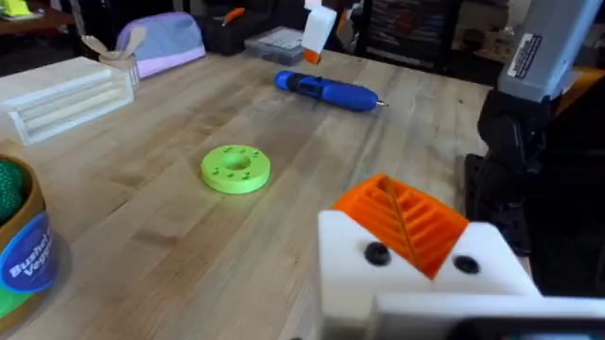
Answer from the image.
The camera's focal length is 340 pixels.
(1) Quick one: is the lime-green disc @ (236, 165) under 40 mm wide?
Solution: No.
(2) From the camera, how far is the lime-green disc @ (236, 165) (millimeters)? Leave out the unit.
Solution: 468
